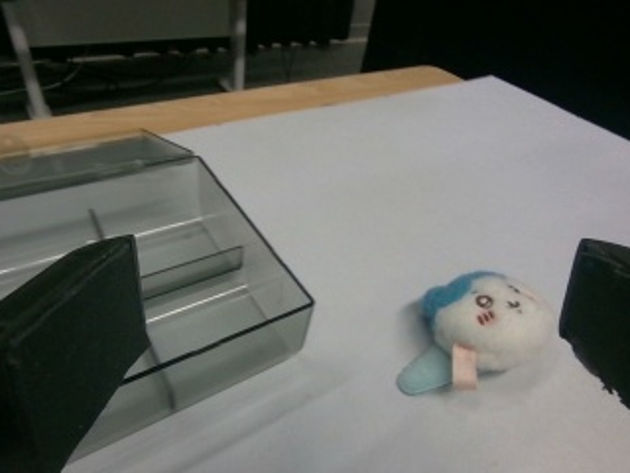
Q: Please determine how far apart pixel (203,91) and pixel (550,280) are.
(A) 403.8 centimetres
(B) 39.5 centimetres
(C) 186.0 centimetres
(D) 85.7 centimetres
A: C
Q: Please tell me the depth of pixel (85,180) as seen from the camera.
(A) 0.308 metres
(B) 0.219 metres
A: B
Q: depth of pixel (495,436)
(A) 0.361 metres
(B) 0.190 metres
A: B
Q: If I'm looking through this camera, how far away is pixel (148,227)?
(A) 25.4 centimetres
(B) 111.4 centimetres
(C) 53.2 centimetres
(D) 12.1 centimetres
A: A
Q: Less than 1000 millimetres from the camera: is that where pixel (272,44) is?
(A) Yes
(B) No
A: B
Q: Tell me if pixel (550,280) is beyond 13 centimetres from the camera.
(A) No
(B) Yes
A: B
